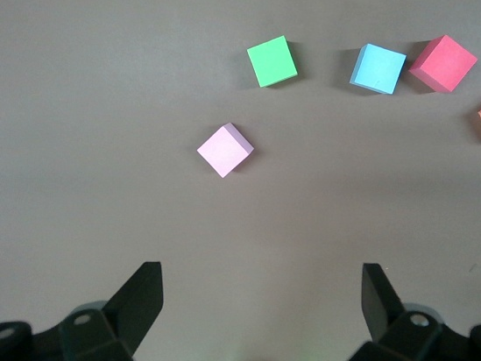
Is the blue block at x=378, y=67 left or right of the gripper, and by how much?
right: 15.3 cm

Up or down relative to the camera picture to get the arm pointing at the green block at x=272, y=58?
up

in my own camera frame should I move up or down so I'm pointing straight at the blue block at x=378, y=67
up

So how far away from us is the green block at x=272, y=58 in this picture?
around 51.2 cm

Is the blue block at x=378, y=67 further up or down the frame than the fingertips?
up

